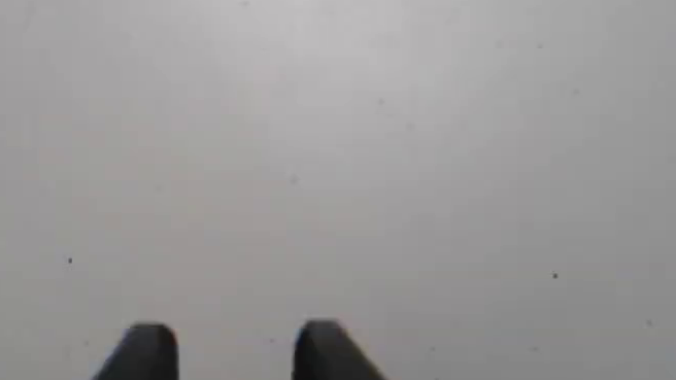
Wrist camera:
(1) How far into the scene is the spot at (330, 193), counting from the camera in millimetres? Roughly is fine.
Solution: Close to 195 mm.
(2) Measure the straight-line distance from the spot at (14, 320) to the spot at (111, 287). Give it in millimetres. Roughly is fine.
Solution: It's about 20 mm.
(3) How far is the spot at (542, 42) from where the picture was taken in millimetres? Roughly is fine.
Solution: 207 mm from the camera.
